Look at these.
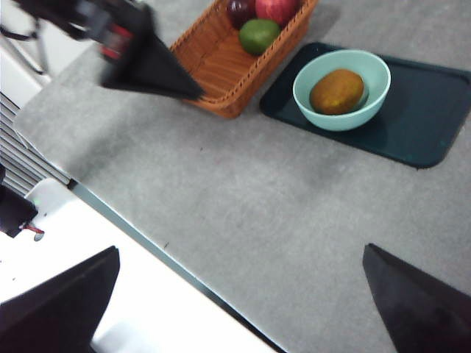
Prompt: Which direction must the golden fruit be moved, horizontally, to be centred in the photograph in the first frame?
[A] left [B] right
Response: A

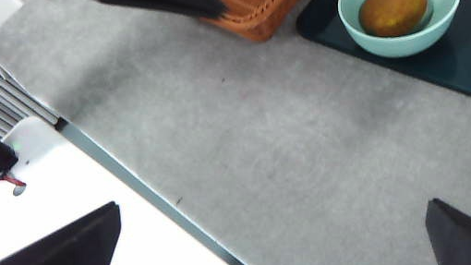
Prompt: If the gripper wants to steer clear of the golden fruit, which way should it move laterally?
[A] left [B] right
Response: A

